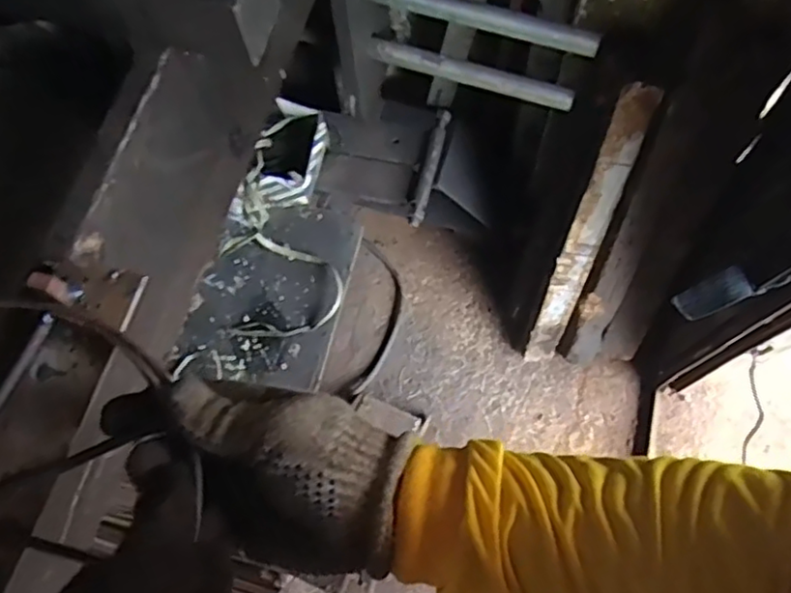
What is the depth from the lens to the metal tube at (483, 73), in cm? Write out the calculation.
Edge pixels: (371, 47), (573, 102)
Real size across the line of sight ≈ 25.6 cm
Apparent size = sqrt((573 - 371)^2 + (102 - 47)^2) = 209 px
Focal length ≈ 660 px
Depth = focal length * real size / apparent size = 660 * 25.6 / 209 = 80.8 cm
